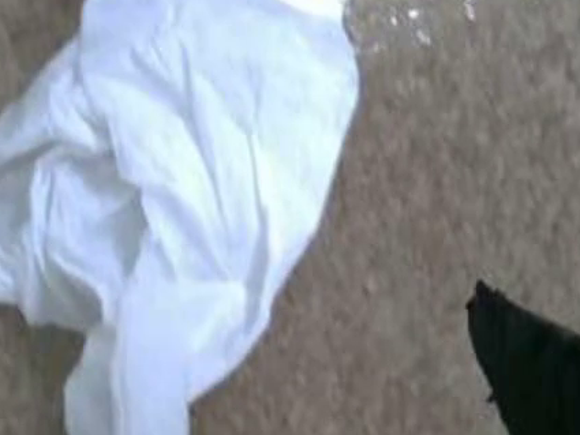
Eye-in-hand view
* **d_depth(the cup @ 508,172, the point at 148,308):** no cup visible
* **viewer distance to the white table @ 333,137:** not in view
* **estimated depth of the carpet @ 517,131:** 19.1 centimetres
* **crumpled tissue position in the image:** 164,197
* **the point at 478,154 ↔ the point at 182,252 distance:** 8.4 centimetres
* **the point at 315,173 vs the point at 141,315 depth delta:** 2.5 centimetres
